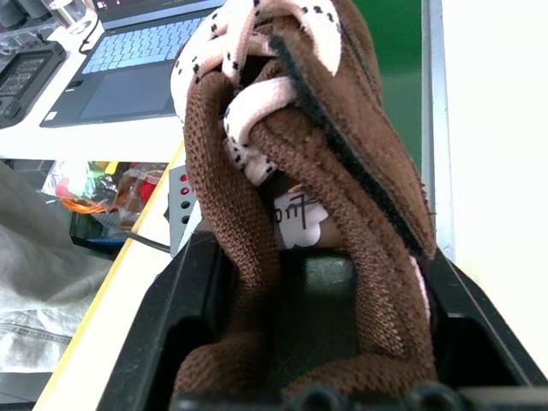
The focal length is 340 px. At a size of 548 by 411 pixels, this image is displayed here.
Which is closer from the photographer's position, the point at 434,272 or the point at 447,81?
the point at 434,272

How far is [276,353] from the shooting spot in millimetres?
70

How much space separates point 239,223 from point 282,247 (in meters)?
0.017

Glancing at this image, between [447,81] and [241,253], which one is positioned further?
[447,81]

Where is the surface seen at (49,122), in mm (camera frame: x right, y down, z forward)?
(-312, -115, 461)

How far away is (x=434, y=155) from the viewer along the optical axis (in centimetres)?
20.3

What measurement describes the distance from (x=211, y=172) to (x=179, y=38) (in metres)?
0.475

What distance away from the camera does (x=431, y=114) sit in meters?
0.218

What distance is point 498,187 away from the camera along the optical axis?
18.5cm

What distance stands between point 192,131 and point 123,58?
50.6cm

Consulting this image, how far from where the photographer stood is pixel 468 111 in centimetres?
21.3

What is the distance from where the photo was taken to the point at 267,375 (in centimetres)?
6.7

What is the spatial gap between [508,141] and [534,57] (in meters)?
0.075

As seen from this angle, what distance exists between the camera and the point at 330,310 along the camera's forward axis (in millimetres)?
74

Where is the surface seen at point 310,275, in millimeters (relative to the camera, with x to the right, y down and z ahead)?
(8, 16, 78)

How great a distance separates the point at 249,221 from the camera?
2.62 inches

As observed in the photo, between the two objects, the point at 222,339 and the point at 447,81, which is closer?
the point at 222,339

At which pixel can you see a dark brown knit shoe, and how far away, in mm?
(299, 170), 57 mm
